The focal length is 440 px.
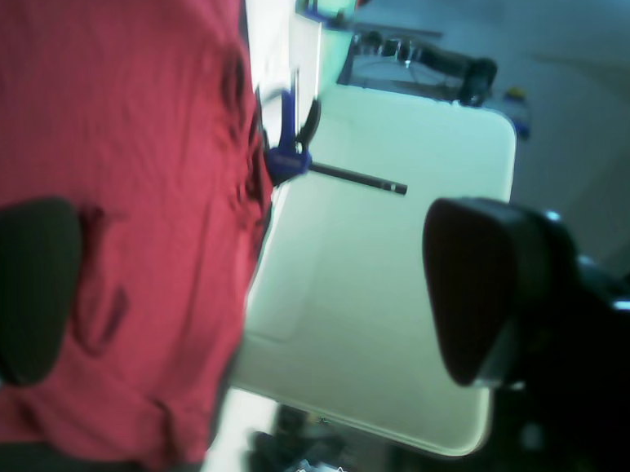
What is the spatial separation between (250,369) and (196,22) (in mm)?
645

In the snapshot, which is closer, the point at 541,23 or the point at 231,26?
the point at 231,26

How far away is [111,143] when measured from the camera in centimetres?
30.2

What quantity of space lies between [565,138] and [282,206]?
8.348ft

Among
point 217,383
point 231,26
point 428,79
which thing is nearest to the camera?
point 231,26

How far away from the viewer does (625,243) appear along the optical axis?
334.1 centimetres

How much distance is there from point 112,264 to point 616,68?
119.87 inches

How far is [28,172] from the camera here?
23.1cm

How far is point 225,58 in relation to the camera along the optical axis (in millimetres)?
432

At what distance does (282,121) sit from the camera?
65.7 centimetres

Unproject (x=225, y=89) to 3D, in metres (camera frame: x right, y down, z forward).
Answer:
(-0.095, -0.154, 0.462)

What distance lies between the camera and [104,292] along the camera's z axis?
31.9 centimetres

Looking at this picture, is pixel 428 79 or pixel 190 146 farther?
pixel 428 79

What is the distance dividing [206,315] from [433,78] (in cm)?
139.7

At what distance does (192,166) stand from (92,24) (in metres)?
0.20

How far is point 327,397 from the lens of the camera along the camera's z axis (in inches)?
32.21

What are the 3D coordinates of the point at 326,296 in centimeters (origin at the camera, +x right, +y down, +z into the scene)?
(1.9, 12.2, 89.6)

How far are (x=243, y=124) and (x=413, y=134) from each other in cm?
60.6

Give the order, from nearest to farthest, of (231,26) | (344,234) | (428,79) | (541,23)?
(231,26), (344,234), (428,79), (541,23)

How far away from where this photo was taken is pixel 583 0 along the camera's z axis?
2.44 meters

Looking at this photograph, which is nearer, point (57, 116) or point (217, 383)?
point (57, 116)

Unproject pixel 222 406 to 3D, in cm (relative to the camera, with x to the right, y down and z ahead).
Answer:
(-17.1, 31.4, 79.2)

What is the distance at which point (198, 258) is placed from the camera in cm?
53.7
